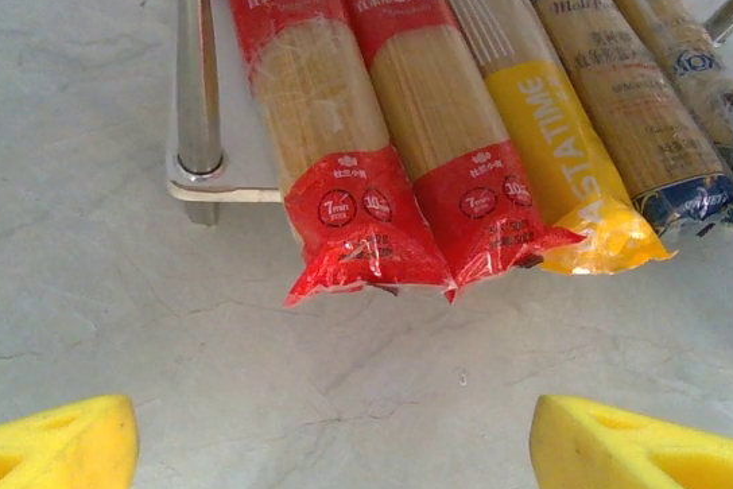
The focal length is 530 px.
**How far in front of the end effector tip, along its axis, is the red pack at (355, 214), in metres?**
0.171 m

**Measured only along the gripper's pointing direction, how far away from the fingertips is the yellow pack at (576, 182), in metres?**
0.225 m

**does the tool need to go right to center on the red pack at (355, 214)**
yes

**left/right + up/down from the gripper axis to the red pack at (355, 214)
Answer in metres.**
right by 0.012 m; down by 0.039 m

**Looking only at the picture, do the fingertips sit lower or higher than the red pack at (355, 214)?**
lower

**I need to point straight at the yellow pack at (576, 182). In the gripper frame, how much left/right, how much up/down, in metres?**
right by 0.146 m; down by 0.043 m

